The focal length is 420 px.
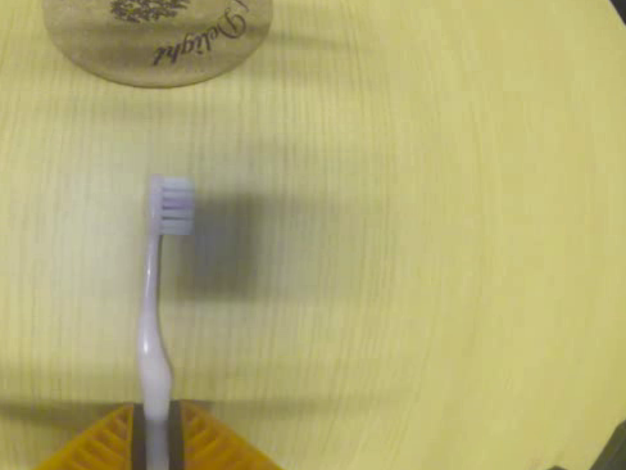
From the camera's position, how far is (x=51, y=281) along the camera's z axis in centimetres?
11.9

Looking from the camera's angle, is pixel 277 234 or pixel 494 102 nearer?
pixel 277 234

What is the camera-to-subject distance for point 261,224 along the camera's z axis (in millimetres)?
146

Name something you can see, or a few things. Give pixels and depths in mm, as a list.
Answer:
- round cork coaster (158, 5): 133 mm
- white toothbrush (157, 376): 129 mm

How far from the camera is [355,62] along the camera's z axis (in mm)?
162

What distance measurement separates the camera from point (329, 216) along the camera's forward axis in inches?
6.09

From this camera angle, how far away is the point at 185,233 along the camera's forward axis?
134 millimetres

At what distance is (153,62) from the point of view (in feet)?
0.433

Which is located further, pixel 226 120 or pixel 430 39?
pixel 430 39

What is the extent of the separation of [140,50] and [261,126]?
5.6 cm

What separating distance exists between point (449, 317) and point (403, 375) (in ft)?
0.111

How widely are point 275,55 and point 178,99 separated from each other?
0.147ft

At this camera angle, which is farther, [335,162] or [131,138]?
[335,162]

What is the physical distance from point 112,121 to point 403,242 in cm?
12.3

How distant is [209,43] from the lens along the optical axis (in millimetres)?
140

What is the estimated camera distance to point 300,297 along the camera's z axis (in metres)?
0.150

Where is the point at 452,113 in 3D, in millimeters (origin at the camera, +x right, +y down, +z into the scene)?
(69, -61, 179)

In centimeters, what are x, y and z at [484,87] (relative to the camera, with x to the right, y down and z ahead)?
(9.5, -8.0, 18.8)
